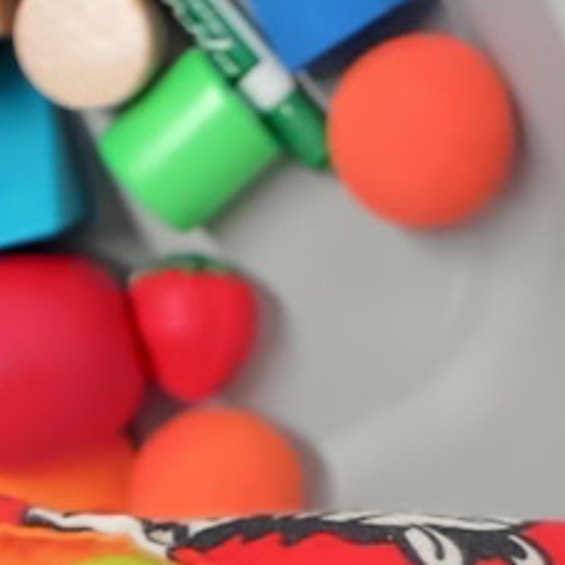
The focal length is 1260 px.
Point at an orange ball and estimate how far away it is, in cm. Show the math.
Location: (423, 116)
Edges: (423, 33), (423, 226)
Size in pixels = 226 - 33 = 193 px
Actual size: about 6.0 cm
Distance = focal length * actual size / size in pixels = 1260 * 6.0 / 193 = 39.2 cm
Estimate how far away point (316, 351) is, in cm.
47.0
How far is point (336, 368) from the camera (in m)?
0.472
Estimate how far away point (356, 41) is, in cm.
43.4
